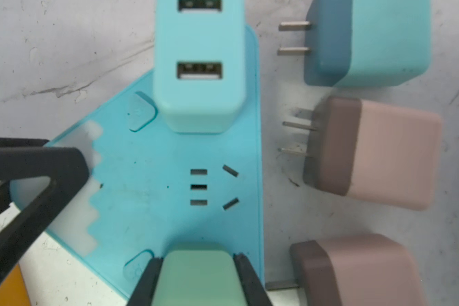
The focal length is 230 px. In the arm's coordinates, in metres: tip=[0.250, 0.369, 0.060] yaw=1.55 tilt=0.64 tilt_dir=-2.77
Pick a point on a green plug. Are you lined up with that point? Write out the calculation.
Green plug: at (196, 293)
Spot straight below the gripper: (213, 237)
Error right in the image: about 0.010 m, ignoring height (the point only appears left of the landing spot because of the viewpoint)
Error up in the image: about 0.006 m, ignoring height (the point only appears below the landing spot because of the viewpoint)
Image right, in the arm's axes = (cos(yaw), sin(yaw)) = (cos(1.55), sin(1.55)) = (0.021, 1.000)
Image up, in the arm's axes = (-sin(yaw), cos(yaw)) = (-1.000, 0.021)
Move = error right * image right + error up * image up = 0.010 * (0.021, 1.000) + 0.006 * (-1.000, 0.021) = (-0.006, 0.010) m
Goal = tip + move = (0.250, 0.369) + (-0.006, 0.010) = (0.244, 0.379) m
Distance to move = sqrt((-0.006)^2 + 0.010^2) = 0.012 m
Lined up (within 0.02 m)? 0.012 < 0.02, so yes
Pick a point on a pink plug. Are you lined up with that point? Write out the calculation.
Pink plug: at (376, 151)
Spot straight below the gripper: (213, 237)
Error right in the image: about 0.076 m
Error up in the image: about 0.044 m
Image right, in the arm's axes = (cos(yaw), sin(yaw)) = (cos(1.55), sin(1.55)) = (0.021, 1.000)
Image up, in the arm's axes = (-sin(yaw), cos(yaw)) = (-1.000, 0.021)
Move = error right * image right + error up * image up = 0.076 * (0.021, 1.000) + 0.044 * (-1.000, 0.021) = (-0.042, 0.077) m
Goal = tip + move = (0.250, 0.369) + (-0.042, 0.077) = (0.208, 0.446) m
Distance to move = sqrt((-0.042)^2 + 0.077^2) = 0.088 m
Lined up (within 0.02 m)? 0.088 >= 0.02, so no
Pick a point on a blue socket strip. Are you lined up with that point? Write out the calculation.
Blue socket strip: at (149, 187)
Spot straight below the gripper: (213, 237)
Error right in the image: about -0.021 m
Error up in the image: about 0.031 m
Image right, in the arm's axes = (cos(yaw), sin(yaw)) = (cos(1.55), sin(1.55)) = (0.021, 1.000)
Image up, in the arm's axes = (-sin(yaw), cos(yaw)) = (-1.000, 0.021)
Move = error right * image right + error up * image up = -0.021 * (0.021, 1.000) + 0.031 * (-1.000, 0.021) = (-0.031, -0.020) m
Goal = tip + move = (0.250, 0.369) + (-0.031, -0.020) = (0.219, 0.349) m
Distance to move = sqrt((-0.031)^2 + (-0.020)^2) = 0.037 m
Lined up (within 0.02 m)? 0.037 >= 0.02, so no
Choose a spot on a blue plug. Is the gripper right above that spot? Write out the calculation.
Blue plug: at (369, 34)
Spot straight below the gripper: (213, 237)
Error right in the image: about 0.077 m
Error up in the image: about 0.093 m
Image right, in the arm's axes = (cos(yaw), sin(yaw)) = (cos(1.55), sin(1.55)) = (0.021, 1.000)
Image up, in the arm's axes = (-sin(yaw), cos(yaw)) = (-1.000, 0.021)
Move = error right * image right + error up * image up = 0.077 * (0.021, 1.000) + 0.093 * (-1.000, 0.021) = (-0.091, 0.079) m
Goal = tip + move = (0.250, 0.369) + (-0.091, 0.079) = (0.159, 0.448) m
Distance to move = sqrt((-0.091)^2 + 0.079^2) = 0.121 m
Lined up (within 0.02 m)? 0.121 >= 0.02, so no
